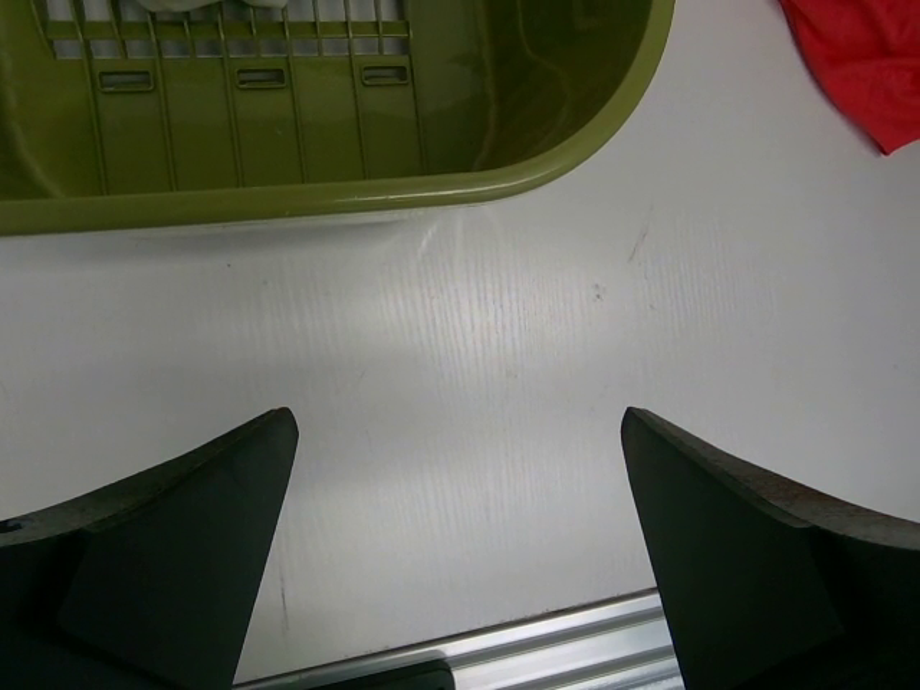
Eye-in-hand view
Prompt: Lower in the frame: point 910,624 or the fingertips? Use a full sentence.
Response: Point 910,624 is lower in the frame.

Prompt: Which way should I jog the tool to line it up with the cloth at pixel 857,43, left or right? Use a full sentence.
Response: Aligning the TCP with the cloth at pixel 857,43 requires a shift to the right.

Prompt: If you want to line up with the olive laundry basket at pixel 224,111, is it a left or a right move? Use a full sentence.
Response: From the hand's current position, the olive laundry basket at pixel 224,111 is to the left.

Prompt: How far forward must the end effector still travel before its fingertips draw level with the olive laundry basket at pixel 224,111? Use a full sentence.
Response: The along-axis distance from the fingertips to the olive laundry basket at pixel 224,111 works out to 19.7 centimetres.

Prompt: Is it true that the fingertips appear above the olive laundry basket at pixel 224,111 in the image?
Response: No.

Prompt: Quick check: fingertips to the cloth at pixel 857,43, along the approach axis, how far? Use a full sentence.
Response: Measured along the approach axis, the fingertips are short of the cloth at pixel 857,43 by 30.5 centimetres.

